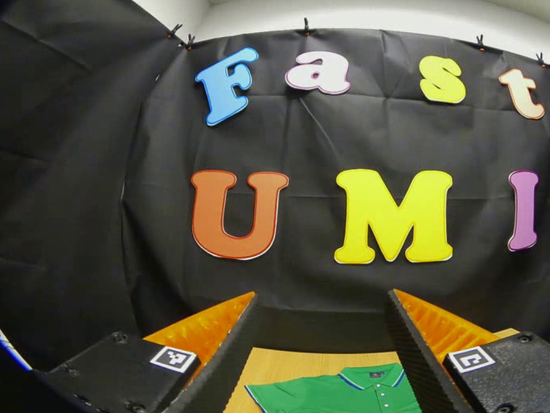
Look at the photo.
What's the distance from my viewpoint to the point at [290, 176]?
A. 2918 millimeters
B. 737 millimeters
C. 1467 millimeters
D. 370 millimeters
B
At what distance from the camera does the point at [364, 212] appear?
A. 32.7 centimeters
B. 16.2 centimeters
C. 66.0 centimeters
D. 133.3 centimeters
C
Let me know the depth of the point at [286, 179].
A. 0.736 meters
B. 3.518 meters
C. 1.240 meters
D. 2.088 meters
A
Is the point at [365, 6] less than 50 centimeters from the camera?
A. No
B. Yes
A
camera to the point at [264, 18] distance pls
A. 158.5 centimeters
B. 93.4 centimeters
A
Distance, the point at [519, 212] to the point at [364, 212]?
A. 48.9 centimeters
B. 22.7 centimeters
A
